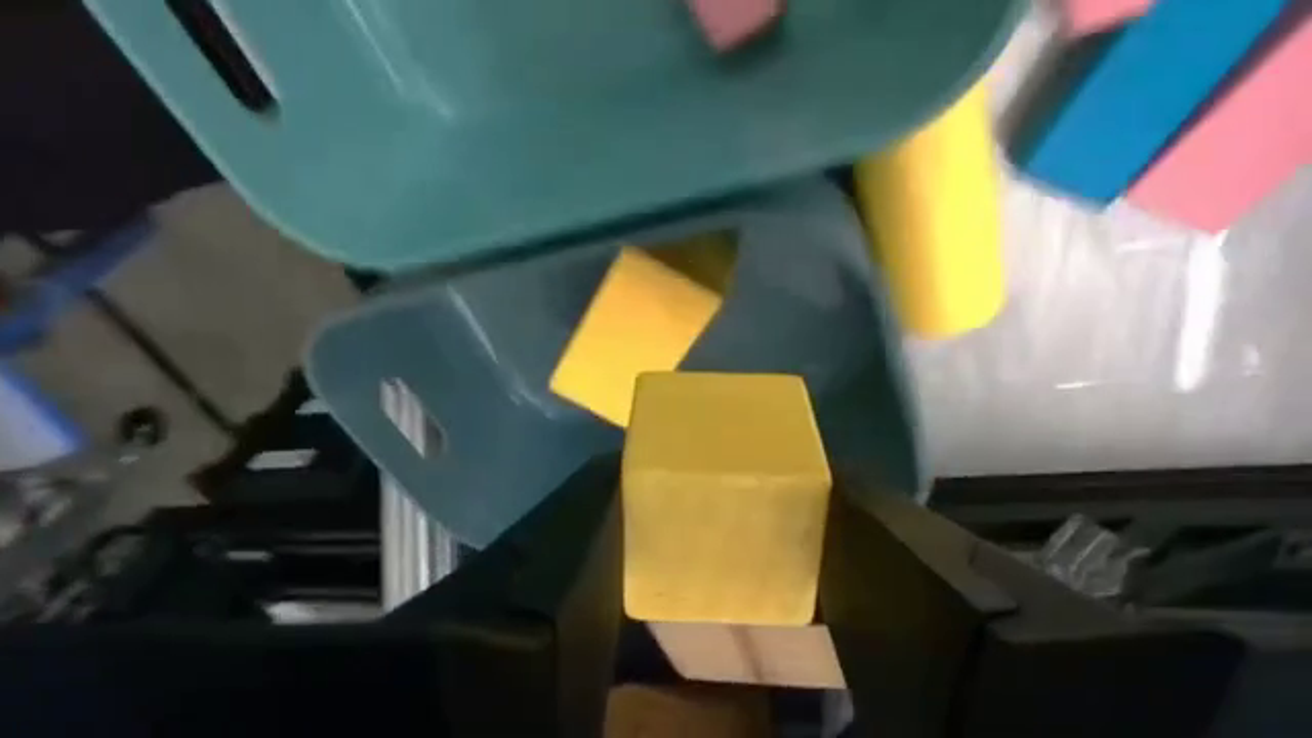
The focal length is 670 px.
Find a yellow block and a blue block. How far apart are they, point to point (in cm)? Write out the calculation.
Yellow block: at (726, 468), depth ≈ 9.2 cm
Blue block: at (1087, 150), depth ≈ 14.8 cm
Gap in the image plane ≈ 10.7 cm
Depth gap = 14.8 - 9.2 = 5.6 cm
Distance = √(gap in the image plane² + depth gap²) = √(10.7² + 5.6²) = 12.1 cm
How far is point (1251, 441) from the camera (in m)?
0.201
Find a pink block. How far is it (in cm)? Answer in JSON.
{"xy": [1241, 152], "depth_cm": 14.0}
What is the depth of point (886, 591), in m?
0.078
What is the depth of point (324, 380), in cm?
17.9
